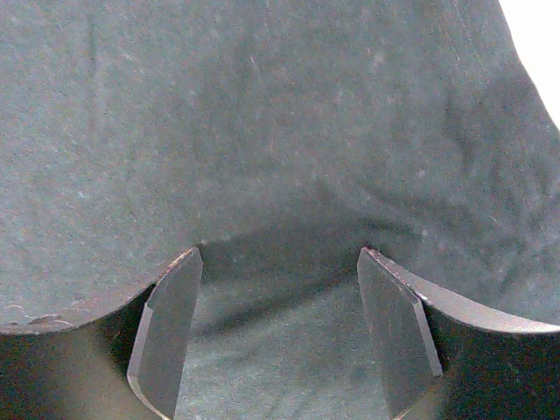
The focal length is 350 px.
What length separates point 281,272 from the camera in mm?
154

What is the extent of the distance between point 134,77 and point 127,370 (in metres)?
0.112

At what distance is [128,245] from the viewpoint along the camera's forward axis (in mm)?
156

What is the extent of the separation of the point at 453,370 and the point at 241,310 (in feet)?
0.352

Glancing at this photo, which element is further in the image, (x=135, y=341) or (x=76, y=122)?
(x=76, y=122)

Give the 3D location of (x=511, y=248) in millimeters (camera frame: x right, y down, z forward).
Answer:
(100, 17, 146)

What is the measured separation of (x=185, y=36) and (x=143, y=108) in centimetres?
3.4

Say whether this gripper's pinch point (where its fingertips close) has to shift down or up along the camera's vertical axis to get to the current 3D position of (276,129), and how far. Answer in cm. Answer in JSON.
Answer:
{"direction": "up", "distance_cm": 5.3}

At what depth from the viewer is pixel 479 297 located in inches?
5.94

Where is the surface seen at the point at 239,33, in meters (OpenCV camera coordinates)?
(-0.015, -0.069, 0.135)

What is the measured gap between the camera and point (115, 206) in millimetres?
153

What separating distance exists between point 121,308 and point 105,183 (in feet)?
0.284

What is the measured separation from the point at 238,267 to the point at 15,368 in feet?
0.346

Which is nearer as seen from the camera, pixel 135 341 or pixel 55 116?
pixel 135 341

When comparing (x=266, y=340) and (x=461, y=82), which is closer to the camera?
(x=461, y=82)

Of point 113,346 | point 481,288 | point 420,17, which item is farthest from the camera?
point 481,288

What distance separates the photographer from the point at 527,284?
149 millimetres

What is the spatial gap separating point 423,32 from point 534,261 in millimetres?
106

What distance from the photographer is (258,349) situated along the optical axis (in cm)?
16.3

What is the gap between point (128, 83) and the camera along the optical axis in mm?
142

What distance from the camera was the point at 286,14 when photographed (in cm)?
13.3

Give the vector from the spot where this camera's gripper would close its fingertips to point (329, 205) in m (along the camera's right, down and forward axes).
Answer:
(0.022, -0.022, -0.002)

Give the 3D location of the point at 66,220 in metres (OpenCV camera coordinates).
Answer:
(-0.096, 0.006, 0.156)

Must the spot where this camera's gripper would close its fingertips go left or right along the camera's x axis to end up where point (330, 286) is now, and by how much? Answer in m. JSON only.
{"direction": "right", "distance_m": 0.024}

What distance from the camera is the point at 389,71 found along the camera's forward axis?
135 millimetres

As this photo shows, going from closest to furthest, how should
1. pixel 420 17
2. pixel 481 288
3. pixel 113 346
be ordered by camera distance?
pixel 113 346, pixel 420 17, pixel 481 288

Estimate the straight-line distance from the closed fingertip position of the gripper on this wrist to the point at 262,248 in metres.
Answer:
0.008
